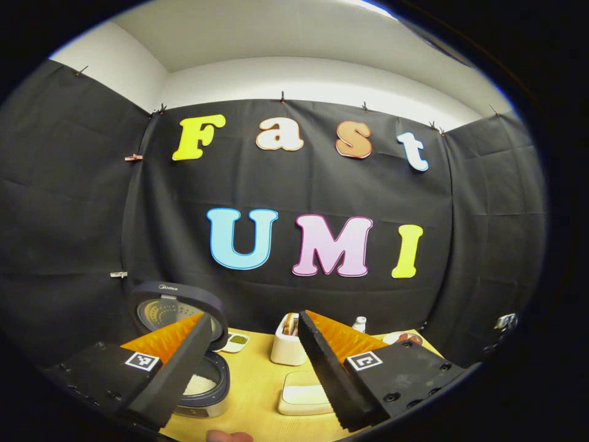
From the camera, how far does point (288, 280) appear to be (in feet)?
2.858

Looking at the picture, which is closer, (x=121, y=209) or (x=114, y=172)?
(x=114, y=172)

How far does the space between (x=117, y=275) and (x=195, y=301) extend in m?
0.832

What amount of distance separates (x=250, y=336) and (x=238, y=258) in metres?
0.435

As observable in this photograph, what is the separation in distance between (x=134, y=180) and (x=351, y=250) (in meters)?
1.240

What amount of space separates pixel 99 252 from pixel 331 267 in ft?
3.760

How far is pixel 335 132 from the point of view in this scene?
3.044ft

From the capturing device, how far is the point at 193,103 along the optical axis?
0.945m

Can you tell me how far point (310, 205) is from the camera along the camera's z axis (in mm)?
907

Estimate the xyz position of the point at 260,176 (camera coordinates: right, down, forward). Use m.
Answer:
(-0.159, -0.245, 0.918)

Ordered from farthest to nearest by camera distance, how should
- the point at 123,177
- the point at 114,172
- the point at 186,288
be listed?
the point at 123,177, the point at 114,172, the point at 186,288

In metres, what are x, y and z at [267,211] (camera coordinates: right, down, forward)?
(-0.122, -0.050, 0.898)

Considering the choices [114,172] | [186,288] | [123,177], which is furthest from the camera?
[123,177]

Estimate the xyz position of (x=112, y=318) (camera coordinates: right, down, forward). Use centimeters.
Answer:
(-92.8, 61.6, 57.0)

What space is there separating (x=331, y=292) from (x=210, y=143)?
1058mm

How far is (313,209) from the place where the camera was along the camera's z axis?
0.904 m

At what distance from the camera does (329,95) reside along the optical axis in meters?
0.969

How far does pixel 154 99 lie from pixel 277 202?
1366 mm

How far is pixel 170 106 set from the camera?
3.064 feet

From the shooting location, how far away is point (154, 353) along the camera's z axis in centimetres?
6.1

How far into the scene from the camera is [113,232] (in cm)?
69.3

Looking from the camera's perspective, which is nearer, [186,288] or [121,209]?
[186,288]
